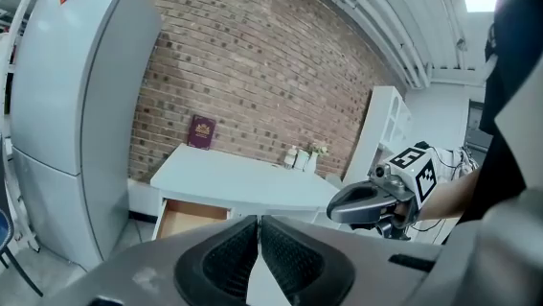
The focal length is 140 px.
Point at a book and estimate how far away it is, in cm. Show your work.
Position in the image: (202, 130)
Opposite edges: (188, 129), (212, 135)
Size in the image = √((212 - 188)² + (135 - 129)²) = 25 px
Actual size ≈ 17.2 cm
Distance from the camera = focal length · actual size / size in the image = 140 · 17.2 / 25 = 96.3 cm
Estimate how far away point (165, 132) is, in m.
0.92
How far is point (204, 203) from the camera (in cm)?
56.8
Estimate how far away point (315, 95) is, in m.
1.22
